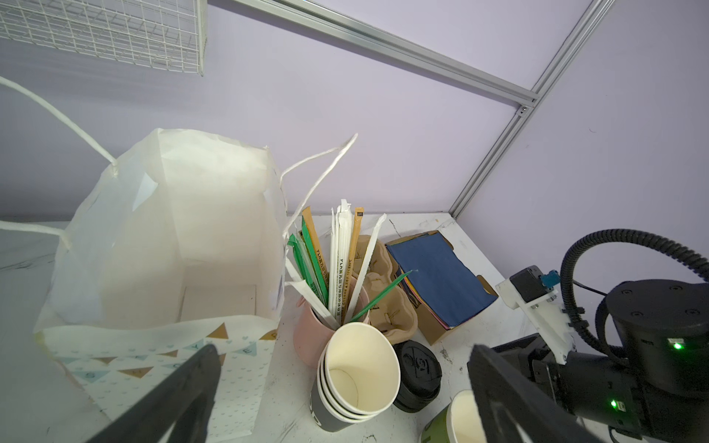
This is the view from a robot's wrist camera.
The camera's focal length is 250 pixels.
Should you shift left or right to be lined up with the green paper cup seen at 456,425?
right
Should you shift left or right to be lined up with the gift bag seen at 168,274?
left
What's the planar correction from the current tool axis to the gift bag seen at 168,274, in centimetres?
left by 23.4 cm; down by 11.9 cm
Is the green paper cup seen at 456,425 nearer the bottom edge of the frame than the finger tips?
yes
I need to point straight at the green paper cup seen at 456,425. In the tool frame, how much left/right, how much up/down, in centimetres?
right by 13.8 cm; down by 27.7 cm
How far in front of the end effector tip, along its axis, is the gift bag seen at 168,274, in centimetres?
19.6 cm
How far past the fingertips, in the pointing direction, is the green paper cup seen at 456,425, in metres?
0.109 m
